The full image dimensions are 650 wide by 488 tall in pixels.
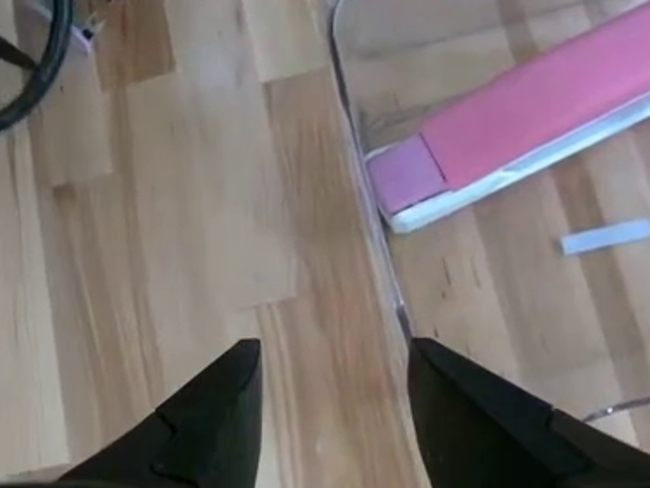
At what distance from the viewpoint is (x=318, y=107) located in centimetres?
30.5

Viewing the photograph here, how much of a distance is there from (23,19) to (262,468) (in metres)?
0.28

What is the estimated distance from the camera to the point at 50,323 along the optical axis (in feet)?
0.92

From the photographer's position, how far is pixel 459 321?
0.899ft

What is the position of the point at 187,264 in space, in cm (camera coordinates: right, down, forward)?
(-7.2, 1.1, 28.7)

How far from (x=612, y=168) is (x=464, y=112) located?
10.5 cm

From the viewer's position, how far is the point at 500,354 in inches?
10.65

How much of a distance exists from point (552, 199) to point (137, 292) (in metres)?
0.21

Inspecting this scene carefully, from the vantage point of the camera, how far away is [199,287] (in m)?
0.28

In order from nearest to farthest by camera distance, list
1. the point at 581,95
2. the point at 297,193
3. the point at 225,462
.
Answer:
the point at 225,462, the point at 581,95, the point at 297,193

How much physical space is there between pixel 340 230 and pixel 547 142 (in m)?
0.10

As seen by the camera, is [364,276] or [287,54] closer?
[364,276]

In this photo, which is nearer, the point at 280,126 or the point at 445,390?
the point at 445,390

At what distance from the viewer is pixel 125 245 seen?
28.9 cm

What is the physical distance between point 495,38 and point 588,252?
0.12 metres

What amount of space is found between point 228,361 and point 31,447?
232mm

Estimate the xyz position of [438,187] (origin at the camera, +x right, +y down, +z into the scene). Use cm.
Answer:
(4.7, -2.4, 24.0)

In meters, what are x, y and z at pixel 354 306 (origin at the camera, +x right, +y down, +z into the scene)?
(0.014, 0.031, 0.279)

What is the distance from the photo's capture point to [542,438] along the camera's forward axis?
6.8 cm

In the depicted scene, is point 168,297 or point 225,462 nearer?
point 225,462

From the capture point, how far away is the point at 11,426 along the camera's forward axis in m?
0.27

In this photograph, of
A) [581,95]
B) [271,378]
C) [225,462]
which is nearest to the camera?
[225,462]

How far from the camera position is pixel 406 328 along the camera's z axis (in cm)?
27.4
